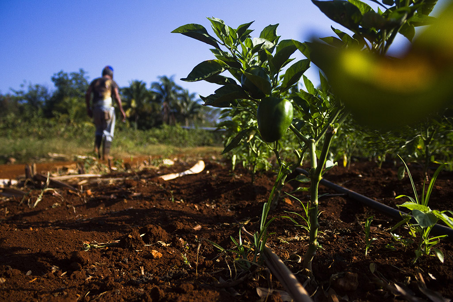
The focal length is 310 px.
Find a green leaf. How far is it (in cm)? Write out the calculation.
Position in the image: (197, 33)
Opposite edges: (178, 27), (220, 47)
Apparent size = √((220 - 178)² + (47 - 27)²) = 47 px
Actual size ≈ 8.5 cm
Depth = focal length × actual size / apparent size = 310 × 8.5 / 47 = 56.1 cm
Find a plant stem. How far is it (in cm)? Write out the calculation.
Position in the image: (314, 194)
Opposite edges: (307, 269), (331, 125)
Apparent size = √((331 - 307)² + (269 - 125)²) = 146 px
Actual size ≈ 24.7 cm
Depth = focal length × actual size / apparent size = 310 × 24.7 / 146 = 52.4 cm
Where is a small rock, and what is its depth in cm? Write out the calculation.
Position in the image: (346, 282)
Opposite edges: (333, 285), (358, 279)
Apparent size = √((358 - 333)² + (285 - 279)²) = 26 px
Actual size ≈ 4.4 cm
Depth = focal length × actual size / apparent size = 310 × 4.4 / 26 = 52.5 cm
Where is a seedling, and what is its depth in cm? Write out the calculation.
Position in the image: (368, 235)
Opposite edges: (366, 255), (369, 217)
Apparent size = √((369 - 366)² + (255 - 217)²) = 38 px
Actual size ≈ 7.4 cm
Depth = focal length × actual size / apparent size = 310 × 7.4 / 38 = 60.4 cm
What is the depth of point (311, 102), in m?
0.626
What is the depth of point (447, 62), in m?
0.303
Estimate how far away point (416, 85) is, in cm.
31.7
